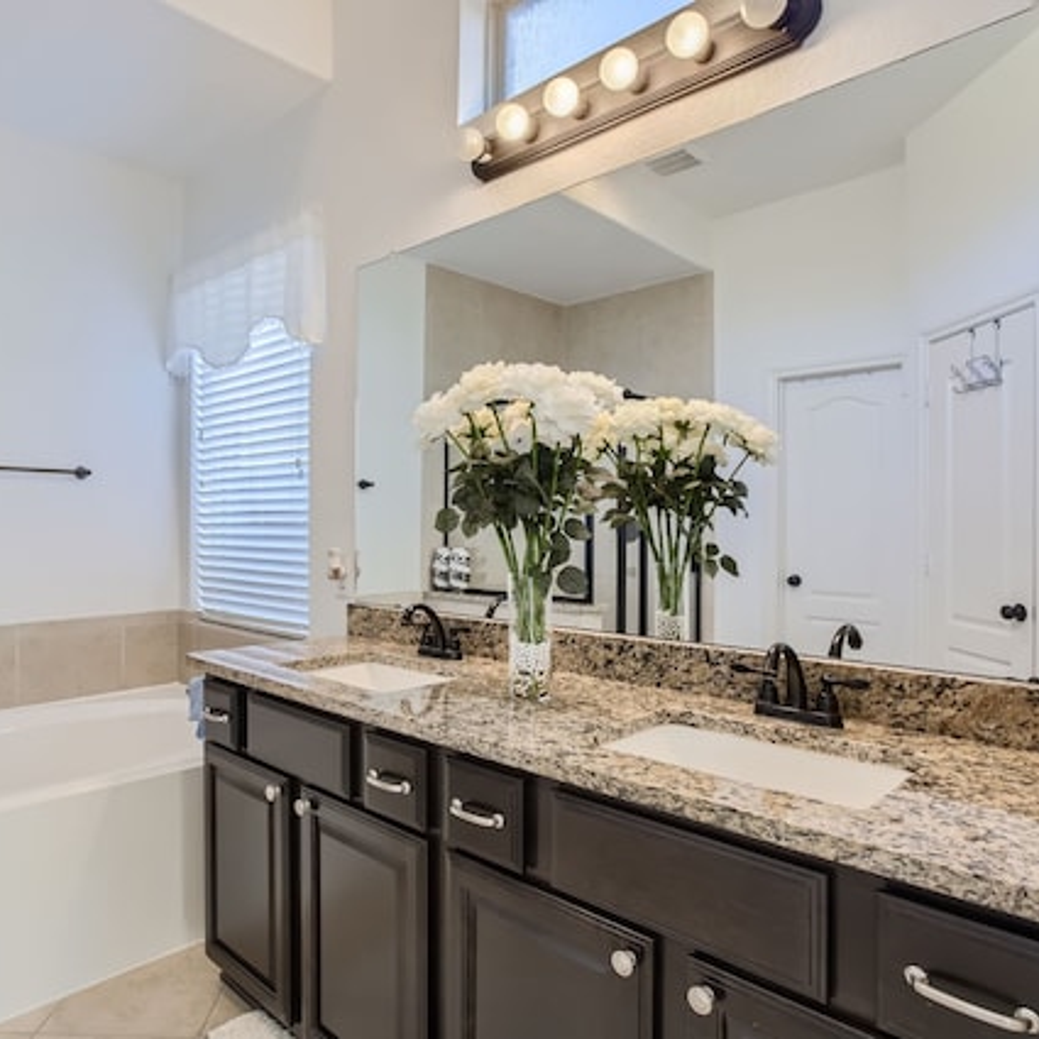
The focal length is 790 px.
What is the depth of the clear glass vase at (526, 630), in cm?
160.5
